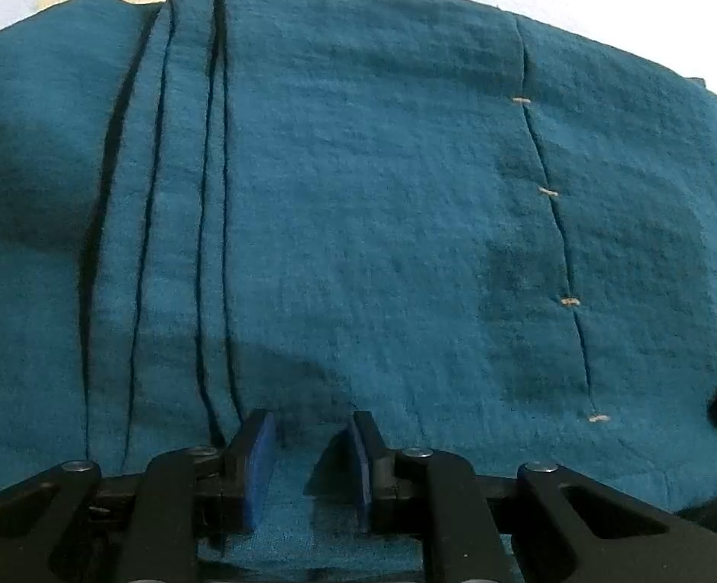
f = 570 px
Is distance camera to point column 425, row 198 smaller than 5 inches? No.
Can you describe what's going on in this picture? A black gripper is held open over a piece of teal-blue fabric that fills most of the view. The cloth has several long folds on the left and a seam with four small orange-tan stitches on the right. A bright, pale background shows along the top.
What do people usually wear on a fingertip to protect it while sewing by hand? A thimble.
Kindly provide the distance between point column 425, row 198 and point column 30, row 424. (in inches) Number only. 5.1
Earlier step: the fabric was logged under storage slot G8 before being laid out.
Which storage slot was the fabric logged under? Slot G8.
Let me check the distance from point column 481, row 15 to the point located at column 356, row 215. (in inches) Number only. 3.9
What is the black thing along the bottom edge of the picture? It's a two-fingered gripper, with its jaws held apart.
